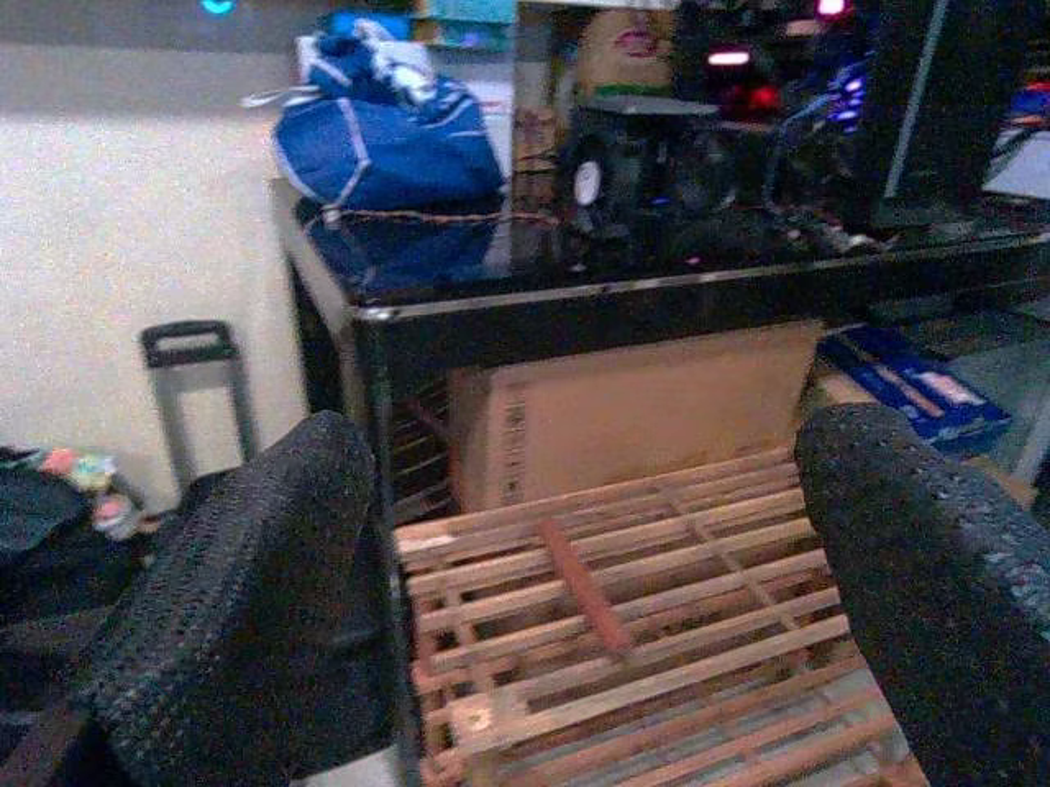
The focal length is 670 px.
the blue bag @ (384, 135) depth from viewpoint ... 87.4 cm
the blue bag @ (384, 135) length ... 30.2 cm
